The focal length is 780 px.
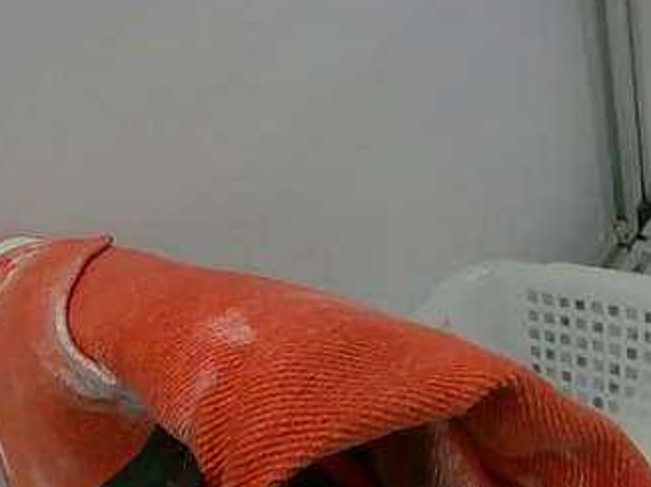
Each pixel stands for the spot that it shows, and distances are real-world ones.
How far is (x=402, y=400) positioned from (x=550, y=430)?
27mm

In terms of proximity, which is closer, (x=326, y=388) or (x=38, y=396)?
(x=326, y=388)

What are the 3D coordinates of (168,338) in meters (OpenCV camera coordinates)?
(-0.024, 0.015, 0.118)

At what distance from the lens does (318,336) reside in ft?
0.362

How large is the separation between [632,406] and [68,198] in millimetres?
376

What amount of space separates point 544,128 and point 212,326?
1.757 feet

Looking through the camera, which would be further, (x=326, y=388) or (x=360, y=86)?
(x=360, y=86)

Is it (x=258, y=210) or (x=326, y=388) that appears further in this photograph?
(x=258, y=210)

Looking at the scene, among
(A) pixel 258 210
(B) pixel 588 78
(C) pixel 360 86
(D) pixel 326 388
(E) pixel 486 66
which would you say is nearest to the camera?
(D) pixel 326 388

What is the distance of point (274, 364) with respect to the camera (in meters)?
0.106

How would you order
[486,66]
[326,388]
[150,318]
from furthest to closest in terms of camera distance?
[486,66]
[150,318]
[326,388]

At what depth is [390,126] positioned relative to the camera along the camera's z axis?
0.472 meters

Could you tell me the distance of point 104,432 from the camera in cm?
14.2

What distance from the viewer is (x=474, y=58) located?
526 mm

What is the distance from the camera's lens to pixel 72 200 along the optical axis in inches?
12.51

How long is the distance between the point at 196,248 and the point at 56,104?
0.100 meters

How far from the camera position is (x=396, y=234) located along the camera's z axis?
0.496 meters

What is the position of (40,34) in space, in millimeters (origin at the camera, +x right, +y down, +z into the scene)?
(-110, -81, 296)

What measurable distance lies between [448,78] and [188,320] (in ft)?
1.363

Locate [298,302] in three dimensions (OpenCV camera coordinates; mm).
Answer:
(-4, 9, 118)

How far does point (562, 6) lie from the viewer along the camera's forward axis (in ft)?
1.964

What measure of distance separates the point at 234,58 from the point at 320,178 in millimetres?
89

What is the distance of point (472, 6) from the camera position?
514 millimetres
